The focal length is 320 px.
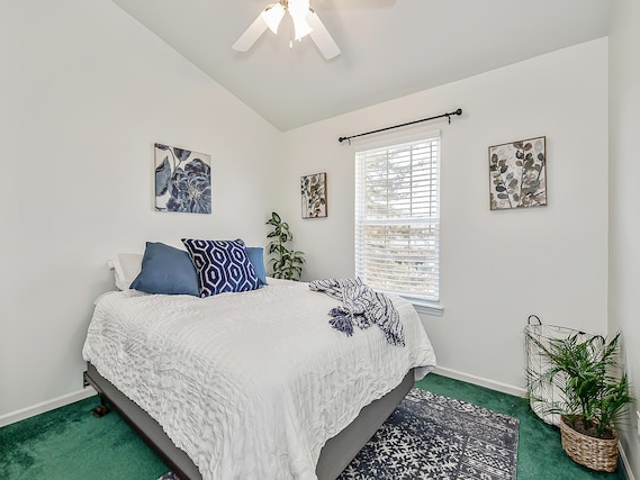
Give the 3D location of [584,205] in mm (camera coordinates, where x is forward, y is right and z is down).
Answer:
(2188, 1810, -240)

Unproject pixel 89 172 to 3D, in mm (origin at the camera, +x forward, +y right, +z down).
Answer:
(2478, -1813, -532)

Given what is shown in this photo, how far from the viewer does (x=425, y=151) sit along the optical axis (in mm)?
2897

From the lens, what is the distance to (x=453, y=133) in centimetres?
272

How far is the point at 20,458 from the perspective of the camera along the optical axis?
1.78 meters

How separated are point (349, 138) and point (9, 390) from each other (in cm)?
342

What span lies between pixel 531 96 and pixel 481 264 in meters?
1.32

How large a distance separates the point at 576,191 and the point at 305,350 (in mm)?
2184

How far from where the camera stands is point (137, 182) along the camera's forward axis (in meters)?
2.77

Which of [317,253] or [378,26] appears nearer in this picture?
[378,26]

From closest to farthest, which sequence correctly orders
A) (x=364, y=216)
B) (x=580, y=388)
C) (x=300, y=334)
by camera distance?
(x=300, y=334) → (x=580, y=388) → (x=364, y=216)

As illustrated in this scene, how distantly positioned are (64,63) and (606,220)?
4.01 metres

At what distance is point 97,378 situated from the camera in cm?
222

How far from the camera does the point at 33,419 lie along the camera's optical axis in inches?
85.6

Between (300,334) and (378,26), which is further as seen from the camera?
(378,26)

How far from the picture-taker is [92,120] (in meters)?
2.49

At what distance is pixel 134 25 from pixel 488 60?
2974mm

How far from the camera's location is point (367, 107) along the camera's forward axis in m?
3.25

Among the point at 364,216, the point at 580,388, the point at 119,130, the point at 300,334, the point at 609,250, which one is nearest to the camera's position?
the point at 300,334

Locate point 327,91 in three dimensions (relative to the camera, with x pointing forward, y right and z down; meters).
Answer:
(3.15, 0.08, -1.47)

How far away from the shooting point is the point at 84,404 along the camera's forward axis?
7.81 ft

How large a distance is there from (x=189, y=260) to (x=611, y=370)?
3026 millimetres

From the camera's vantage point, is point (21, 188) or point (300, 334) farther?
point (21, 188)
